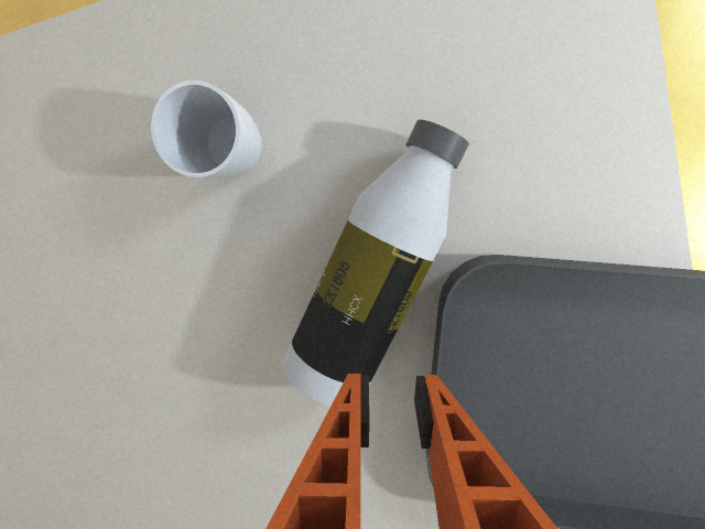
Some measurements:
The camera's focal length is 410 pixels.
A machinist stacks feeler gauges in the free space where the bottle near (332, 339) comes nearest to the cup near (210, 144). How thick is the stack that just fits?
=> 6.4 centimeters
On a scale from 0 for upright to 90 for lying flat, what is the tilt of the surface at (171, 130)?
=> 2°
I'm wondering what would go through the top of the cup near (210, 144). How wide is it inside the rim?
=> 4.3 centimeters
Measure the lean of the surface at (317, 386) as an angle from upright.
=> 88°
